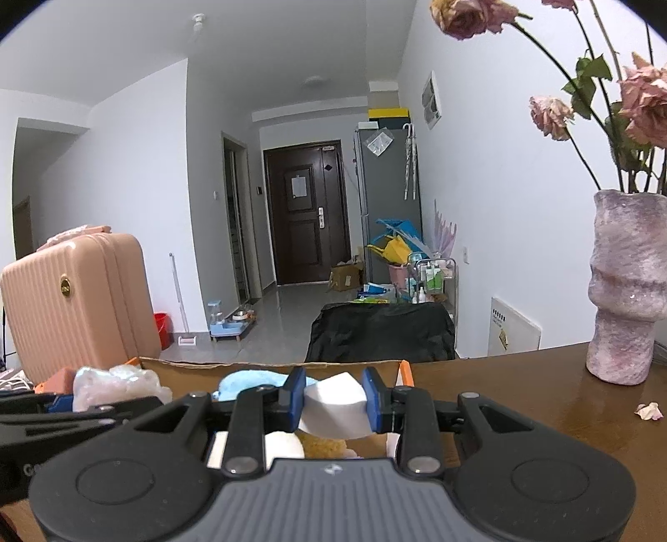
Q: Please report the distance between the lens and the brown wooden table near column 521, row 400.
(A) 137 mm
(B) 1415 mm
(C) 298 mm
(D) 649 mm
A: (C)
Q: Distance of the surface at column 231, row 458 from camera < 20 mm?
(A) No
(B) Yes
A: (A)
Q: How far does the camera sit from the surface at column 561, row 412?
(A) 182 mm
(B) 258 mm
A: (B)
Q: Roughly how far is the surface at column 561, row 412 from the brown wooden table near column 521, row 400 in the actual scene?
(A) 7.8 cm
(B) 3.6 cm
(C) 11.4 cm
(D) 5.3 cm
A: (D)
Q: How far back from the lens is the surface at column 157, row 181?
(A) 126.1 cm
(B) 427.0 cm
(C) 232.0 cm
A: (C)
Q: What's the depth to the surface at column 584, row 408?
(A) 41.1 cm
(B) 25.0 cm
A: (B)
